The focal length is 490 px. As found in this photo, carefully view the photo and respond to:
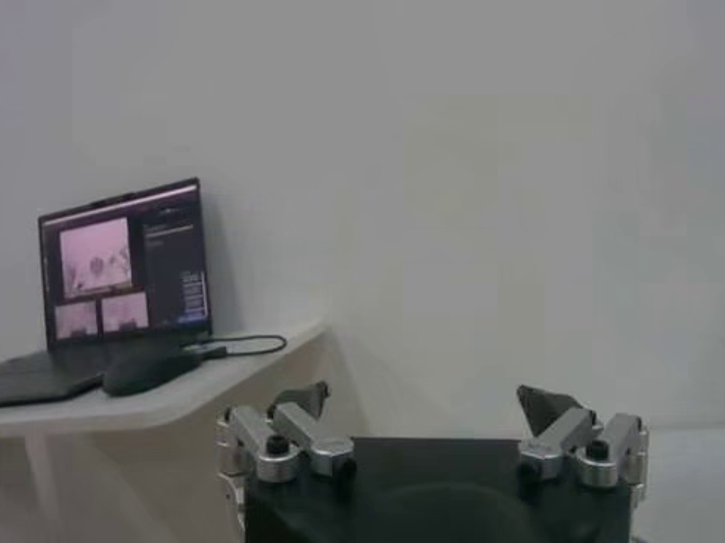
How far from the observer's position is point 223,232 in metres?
0.829

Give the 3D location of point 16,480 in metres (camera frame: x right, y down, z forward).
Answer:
(-0.701, 0.426, 1.046)

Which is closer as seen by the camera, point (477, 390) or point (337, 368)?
point (477, 390)

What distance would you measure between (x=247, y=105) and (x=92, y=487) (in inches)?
30.68

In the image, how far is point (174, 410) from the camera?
1.547 ft

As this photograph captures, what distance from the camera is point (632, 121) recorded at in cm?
59.2

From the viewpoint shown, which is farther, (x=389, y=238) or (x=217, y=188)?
(x=217, y=188)

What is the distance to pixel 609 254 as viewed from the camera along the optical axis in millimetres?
615

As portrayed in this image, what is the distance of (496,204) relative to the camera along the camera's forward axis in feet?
2.176

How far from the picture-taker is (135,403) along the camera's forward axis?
19.50 inches

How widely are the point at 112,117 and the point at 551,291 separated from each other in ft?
2.614

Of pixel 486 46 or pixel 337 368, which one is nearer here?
pixel 486 46

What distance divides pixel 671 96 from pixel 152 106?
0.798 meters

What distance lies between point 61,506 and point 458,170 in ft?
3.299

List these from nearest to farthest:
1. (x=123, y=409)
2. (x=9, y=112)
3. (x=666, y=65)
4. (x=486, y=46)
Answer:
1. (x=123, y=409)
2. (x=666, y=65)
3. (x=486, y=46)
4. (x=9, y=112)

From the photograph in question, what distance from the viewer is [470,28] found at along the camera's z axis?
0.657 meters

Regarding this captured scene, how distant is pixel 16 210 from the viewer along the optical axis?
39.13 inches

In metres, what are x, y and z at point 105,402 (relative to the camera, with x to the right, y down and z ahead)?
(-0.265, 0.135, 0.525)

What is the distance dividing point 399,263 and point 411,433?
260 millimetres

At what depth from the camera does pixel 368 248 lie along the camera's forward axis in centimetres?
73.8

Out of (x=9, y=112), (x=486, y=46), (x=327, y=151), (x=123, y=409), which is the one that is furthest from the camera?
(x=9, y=112)

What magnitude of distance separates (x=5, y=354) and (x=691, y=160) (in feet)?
4.134

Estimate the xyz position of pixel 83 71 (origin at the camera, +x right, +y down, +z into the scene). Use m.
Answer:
(-0.495, -0.356, 0.908)
